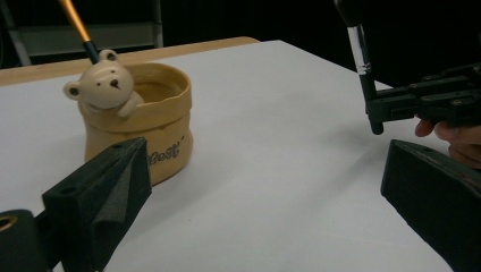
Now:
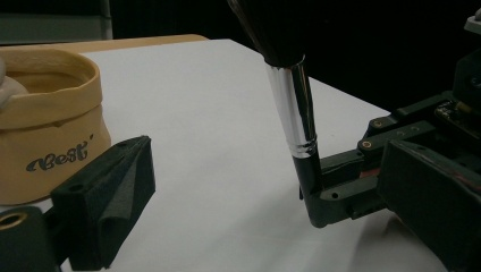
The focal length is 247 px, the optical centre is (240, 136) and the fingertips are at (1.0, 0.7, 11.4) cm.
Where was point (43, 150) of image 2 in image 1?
[151, 148]
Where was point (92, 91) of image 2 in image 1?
[186, 99]
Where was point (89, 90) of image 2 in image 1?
[184, 98]
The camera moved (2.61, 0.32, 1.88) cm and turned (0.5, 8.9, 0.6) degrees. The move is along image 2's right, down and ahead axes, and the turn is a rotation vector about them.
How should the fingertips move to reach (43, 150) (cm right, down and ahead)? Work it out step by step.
Match in image 1: (151, 148)
Lens distortion: small
Corrected for the turn = (151, 148) rotated by (-0.5, -8.9, -0.6) degrees = (105, 152)
Disparity in x = 105 - 43 = 62 px
Pixels from centre = 105 - 240 = -135 px
Depth = (focal length * move right - pixels from centre * move ahead) / disparity = (247 * 2.61 - (-135) * 1.88) / 62 = (644.67 - (-253.8)) / 62 = 898.47 / 62 = 14.5 cm
Right of the camera = (x - centre x) * depth / focal length = (43 - 240) * 14.5 / 247 = -11.6 cm
Down from the camera = (y - centre y) * depth / focal length = (150 - 136) * 14.5 / 247 = 0.8 cm
Offset = (right, down, depth) - fingertips = (-11.6, 0.8, 14.5) - (1.0, 0.7, 11.4) = (-12.6, 0.1, 3.1) cm
Between the fingers? no
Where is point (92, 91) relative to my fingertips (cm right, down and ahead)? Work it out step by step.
Match in image 1: (186, 99)
Lens distortion: small
Corrected for the turn = (186, 99) rotated by (-0.5, -8.9, -0.6) degrees = (144, 100)
Disparity in x = 144 - 92 = 52 px
Pixels from centre = 144 - 240 = -96 px
Depth = (focal length * move right - pixels from centre * move ahead) / disparity = (247 * 2.61 - (-96) * 1.88) / 52 = (644.67 - (-180.48)) / 52 = 825.15 / 52 = 15.9 cm
Right of the camera = (x - centre x) * depth / focal length = (92 - 240) * 15.9 / 247 = -9.5 cm
Down from the camera = (y - centre y) * depth / focal length = (91 - 136) * 15.9 / 247 = -2.9 cm
Offset = (right, down, depth) - fingertips = (-9.5, -2.9, 15.9) - (1.0, 0.7, 11.4) = (-10.5, -3.6, 4.5) cm
Between the fingers? no
